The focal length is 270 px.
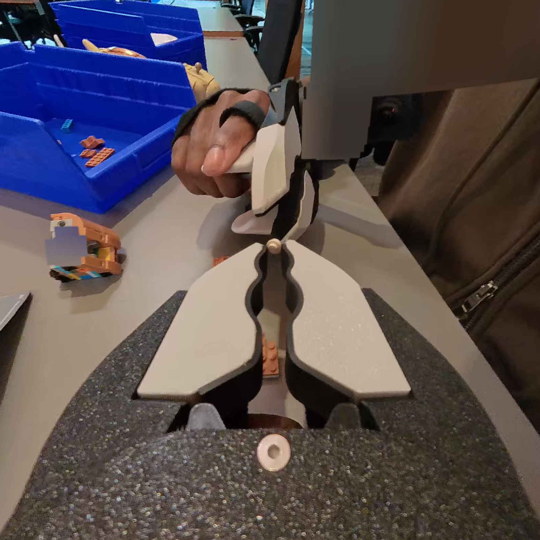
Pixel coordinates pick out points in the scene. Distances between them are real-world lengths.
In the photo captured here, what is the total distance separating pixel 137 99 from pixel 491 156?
44.2 centimetres

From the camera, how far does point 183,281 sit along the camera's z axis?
24.7 centimetres

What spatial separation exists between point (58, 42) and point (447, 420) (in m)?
1.29

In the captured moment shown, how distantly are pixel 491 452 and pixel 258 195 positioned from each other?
12.5 cm

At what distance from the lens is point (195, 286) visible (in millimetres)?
99

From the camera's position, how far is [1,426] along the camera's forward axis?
0.17 m

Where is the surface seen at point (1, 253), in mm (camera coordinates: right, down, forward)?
(-254, -15, 266)

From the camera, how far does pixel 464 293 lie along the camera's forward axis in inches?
8.84

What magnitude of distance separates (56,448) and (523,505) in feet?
0.28

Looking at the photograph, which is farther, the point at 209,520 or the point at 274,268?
the point at 274,268

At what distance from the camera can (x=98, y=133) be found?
0.44 metres

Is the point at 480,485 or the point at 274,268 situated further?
the point at 274,268

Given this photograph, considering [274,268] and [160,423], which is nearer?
[160,423]

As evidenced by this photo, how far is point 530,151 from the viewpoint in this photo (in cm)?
18.4

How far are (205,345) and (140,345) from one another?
1.8cm

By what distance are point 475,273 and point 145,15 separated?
1.05 metres

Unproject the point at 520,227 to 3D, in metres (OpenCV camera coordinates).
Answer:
(0.176, -0.030, 0.187)

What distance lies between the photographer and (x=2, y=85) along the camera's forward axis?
0.40 meters

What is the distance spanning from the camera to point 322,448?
50mm

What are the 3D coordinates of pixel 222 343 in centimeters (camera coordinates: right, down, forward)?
(-1.3, 2.0, 7.6)

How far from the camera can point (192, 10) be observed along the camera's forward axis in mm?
732
